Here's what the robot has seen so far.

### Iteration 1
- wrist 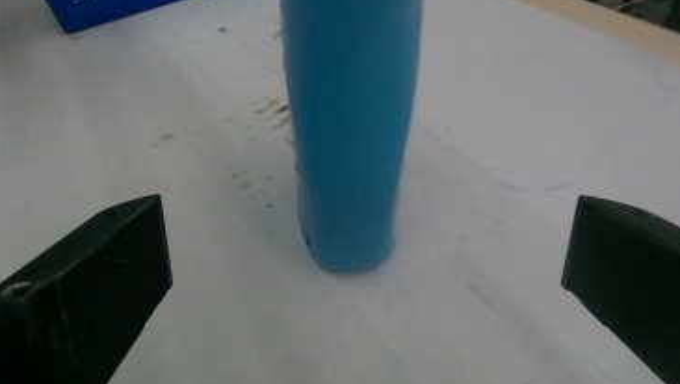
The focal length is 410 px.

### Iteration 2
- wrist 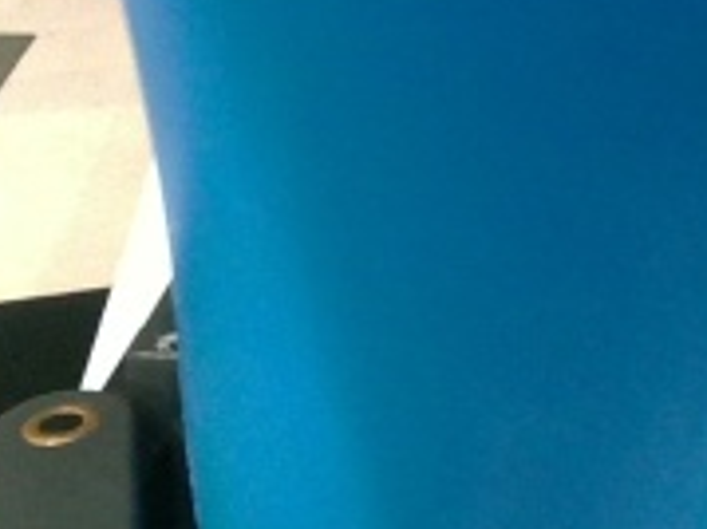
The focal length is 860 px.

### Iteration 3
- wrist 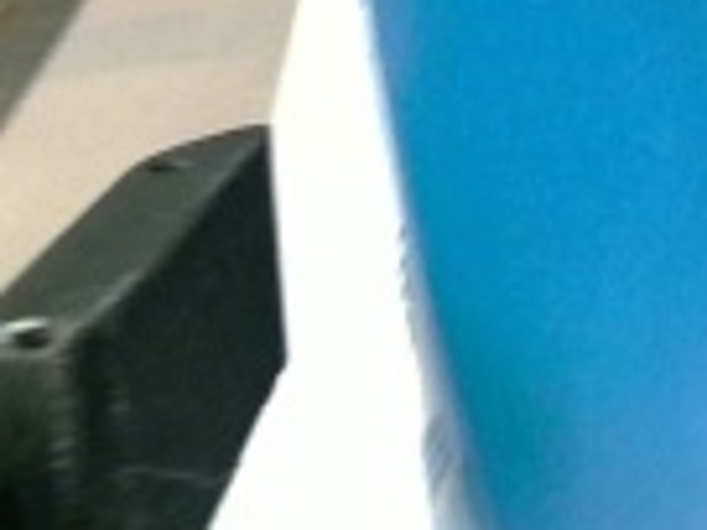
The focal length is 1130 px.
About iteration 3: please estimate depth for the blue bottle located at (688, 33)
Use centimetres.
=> 8
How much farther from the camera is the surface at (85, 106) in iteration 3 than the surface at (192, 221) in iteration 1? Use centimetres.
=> 141
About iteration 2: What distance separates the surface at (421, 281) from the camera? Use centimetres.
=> 5
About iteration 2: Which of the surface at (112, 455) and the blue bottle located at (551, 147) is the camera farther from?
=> surface at (112, 455)
